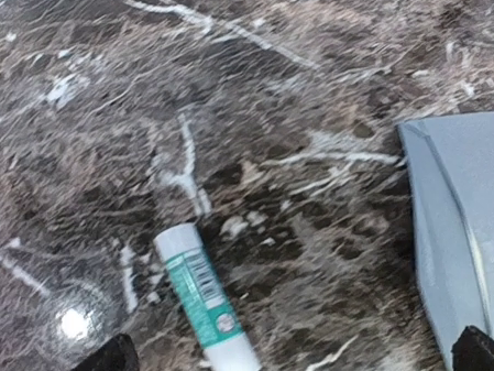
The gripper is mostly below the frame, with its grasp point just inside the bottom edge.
**Question:** Test item: indicate whether the envelope is located left or right of the gripper. Answer in a sentence.
**Answer:** With respect to the fingers, the envelope is located on the right.

**Question:** Must the jaws be moved left so they line up with the teal-and-white glue stick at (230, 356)? Answer yes or no.
**Answer:** Yes

**Question:** how much further does the gripper need to advance to be level with the envelope
Answer in a sentence.
**Answer:** The forward distance from the fingertips along the approach axis to the envelope is 121 millimetres.

**Question:** how far till the fingertips are even with the teal-and-white glue stick
Answer in a sentence.
**Answer:** In the gripper's forward direction, the gap from the tips to the teal-and-white glue stick measures 55 millimetres.

